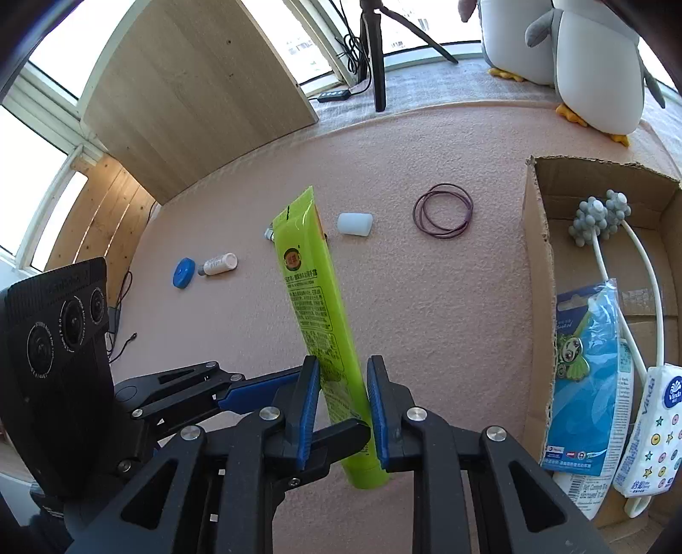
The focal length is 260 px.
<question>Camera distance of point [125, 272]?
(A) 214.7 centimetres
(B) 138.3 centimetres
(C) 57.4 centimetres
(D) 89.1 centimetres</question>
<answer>(C)</answer>
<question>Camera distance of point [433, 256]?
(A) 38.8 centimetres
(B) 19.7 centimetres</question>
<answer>(B)</answer>
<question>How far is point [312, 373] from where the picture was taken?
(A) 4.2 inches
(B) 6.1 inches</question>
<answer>(A)</answer>
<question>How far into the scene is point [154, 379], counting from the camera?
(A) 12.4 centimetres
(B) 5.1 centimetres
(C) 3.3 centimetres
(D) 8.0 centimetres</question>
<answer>(A)</answer>
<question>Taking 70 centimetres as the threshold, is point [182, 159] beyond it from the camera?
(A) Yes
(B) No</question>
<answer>(B)</answer>
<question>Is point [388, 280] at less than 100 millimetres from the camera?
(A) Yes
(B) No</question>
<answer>(B)</answer>
